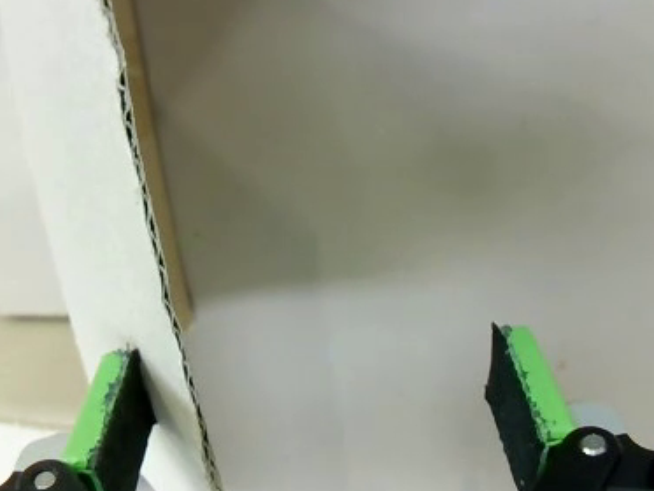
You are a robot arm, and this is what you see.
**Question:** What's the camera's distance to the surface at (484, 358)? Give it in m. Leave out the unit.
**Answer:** 0.309

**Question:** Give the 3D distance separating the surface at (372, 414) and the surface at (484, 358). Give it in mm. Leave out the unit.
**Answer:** 68

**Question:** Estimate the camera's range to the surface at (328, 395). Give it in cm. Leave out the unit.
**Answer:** 33.2

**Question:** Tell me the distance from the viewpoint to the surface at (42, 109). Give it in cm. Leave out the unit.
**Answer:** 13.4

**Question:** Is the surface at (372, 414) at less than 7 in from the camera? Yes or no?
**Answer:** No

